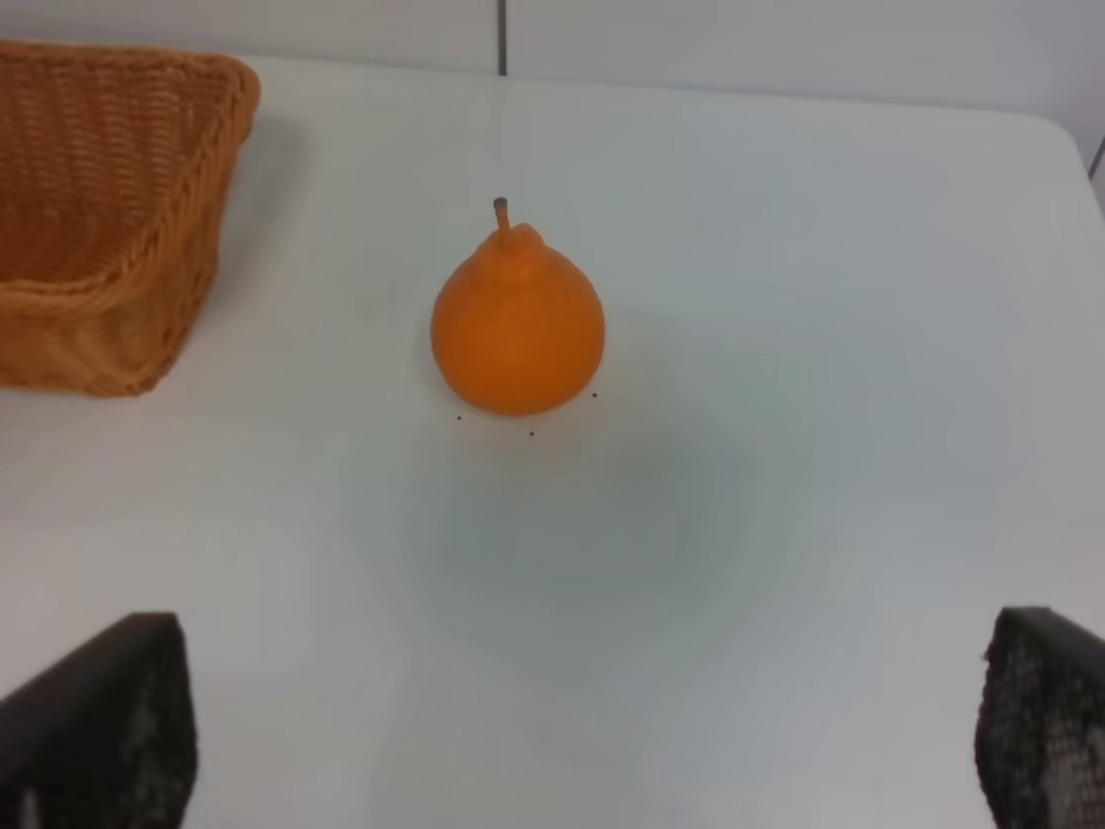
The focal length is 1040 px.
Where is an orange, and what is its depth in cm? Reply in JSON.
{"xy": [515, 330], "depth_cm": 45.7}
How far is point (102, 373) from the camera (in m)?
0.483
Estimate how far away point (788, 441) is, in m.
0.478
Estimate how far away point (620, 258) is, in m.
0.572
